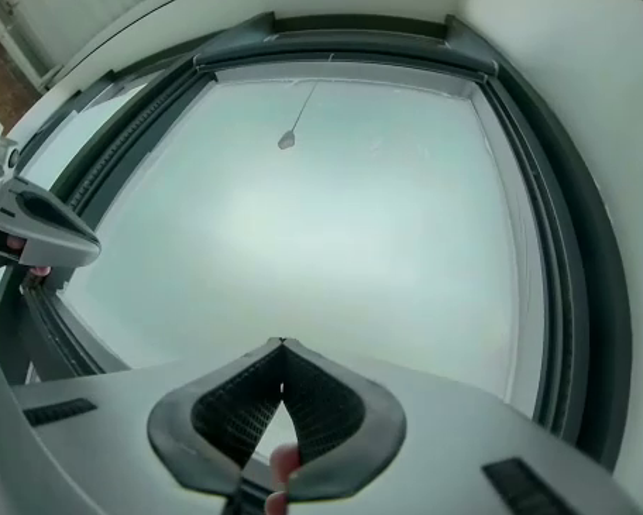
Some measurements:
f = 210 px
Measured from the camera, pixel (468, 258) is 0.275 m away.
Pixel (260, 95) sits 0.455 m from the camera.
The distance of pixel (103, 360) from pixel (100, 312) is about 0.109 m.
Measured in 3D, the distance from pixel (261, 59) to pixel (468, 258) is 0.634 m.
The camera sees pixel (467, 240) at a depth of 0.285 m.
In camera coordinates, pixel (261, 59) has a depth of 0.405 m.
